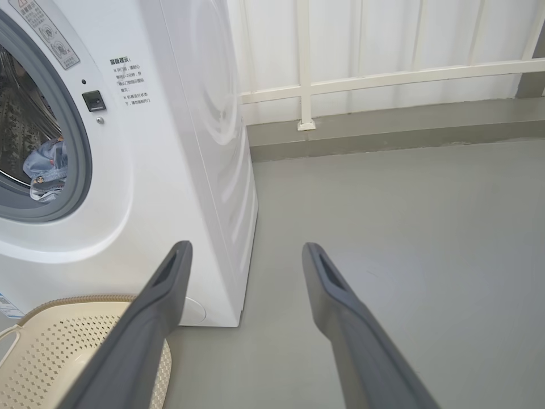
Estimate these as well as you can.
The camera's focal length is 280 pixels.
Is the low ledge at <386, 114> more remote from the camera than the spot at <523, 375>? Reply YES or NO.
YES
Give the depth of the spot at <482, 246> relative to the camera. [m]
about 0.630 m
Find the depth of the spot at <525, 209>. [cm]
about 70.6 cm
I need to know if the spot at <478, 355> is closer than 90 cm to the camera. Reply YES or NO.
YES
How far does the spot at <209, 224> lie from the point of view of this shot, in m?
about 0.379 m
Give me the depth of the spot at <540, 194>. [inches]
about 29.2 in
